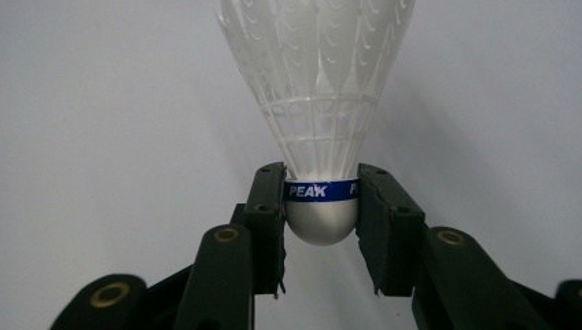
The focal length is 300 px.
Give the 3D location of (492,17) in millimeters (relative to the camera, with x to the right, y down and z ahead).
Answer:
(123, -90, 181)

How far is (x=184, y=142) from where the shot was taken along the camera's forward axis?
177 mm

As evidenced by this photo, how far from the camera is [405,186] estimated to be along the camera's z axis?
157 mm

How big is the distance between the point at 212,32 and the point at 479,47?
6.61 inches

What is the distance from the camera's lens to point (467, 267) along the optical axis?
5.8 cm

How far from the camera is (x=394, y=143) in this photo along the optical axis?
164 millimetres

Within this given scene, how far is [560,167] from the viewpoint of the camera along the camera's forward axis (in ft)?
0.49

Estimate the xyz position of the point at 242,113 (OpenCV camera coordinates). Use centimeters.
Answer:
(-2.9, -3.1, 17.9)

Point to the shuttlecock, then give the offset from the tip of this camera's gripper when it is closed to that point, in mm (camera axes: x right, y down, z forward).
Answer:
(319, 103), offset (-2, -21, -44)

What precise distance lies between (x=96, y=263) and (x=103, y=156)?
6.3cm

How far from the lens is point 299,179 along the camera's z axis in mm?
77

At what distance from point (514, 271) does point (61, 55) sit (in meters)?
0.30

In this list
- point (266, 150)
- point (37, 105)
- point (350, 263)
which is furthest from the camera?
point (37, 105)

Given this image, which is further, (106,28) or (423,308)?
(106,28)

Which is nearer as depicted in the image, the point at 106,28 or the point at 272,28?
the point at 272,28

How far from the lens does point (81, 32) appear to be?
0.699 feet

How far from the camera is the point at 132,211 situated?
0.552 feet

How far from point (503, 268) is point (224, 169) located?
0.15 m
